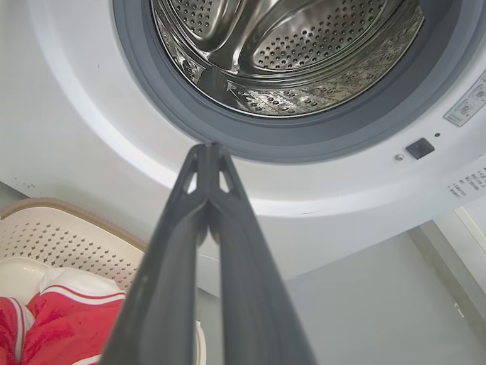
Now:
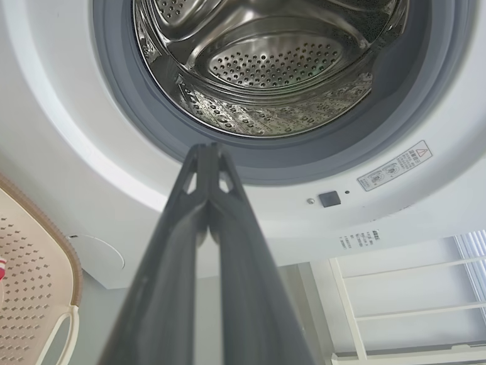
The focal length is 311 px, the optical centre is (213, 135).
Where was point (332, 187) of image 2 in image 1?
[418, 134]
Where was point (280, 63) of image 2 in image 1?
[324, 31]
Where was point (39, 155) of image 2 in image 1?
[125, 191]
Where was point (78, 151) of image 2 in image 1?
[155, 178]
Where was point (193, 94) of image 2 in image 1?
[247, 94]
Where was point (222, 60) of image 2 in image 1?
[264, 51]
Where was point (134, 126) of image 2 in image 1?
[195, 139]
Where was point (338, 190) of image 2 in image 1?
[426, 135]
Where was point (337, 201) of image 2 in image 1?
[430, 148]
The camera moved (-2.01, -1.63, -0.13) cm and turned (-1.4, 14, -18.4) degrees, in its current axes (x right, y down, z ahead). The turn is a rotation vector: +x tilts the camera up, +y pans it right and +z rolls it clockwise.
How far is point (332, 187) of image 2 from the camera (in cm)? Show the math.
In image 1: (418, 134)
Lens distortion: small
Without the rotation = (418, 134) rotated by (1.4, -14, 18.4) degrees = (316, 173)
Parallax in x = 316 - 332 = -16 px
Pixels from centre = 316 - 213 = 103 px
Depth = (focal length * move right - pixels from centre * move ahead) / parallax = (311 * (-2.01) - 103 * (-0.13)) / (-16) = (-625.11 - (-13.39)) / (-16) = -611.72 / (-16) = 38.2 cm
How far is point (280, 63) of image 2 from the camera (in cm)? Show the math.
In image 1: (324, 31)
Lens distortion: small
Without the rotation = (324, 31) rotated by (1.4, -14, 18.4) degrees = (272, 56)
Parallax in x = 272 - 280 = -8 px, too small to triangulate
Depth by eye ≈ 71.7 cm
